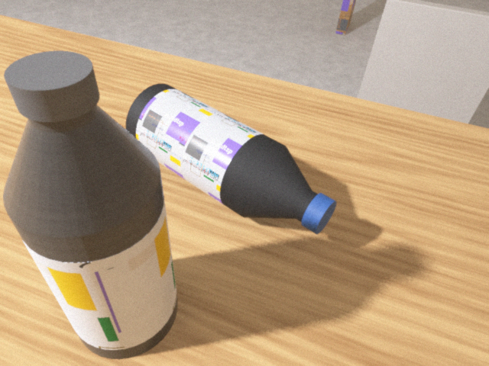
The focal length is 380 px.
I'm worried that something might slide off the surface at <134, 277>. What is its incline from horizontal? 90°
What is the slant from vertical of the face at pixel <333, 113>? 90°
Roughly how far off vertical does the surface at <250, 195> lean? 17°
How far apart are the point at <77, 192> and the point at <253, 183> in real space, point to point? 155 mm
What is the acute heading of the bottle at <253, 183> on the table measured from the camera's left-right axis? 39°
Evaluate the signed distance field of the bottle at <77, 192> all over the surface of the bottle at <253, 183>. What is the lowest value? 68 mm
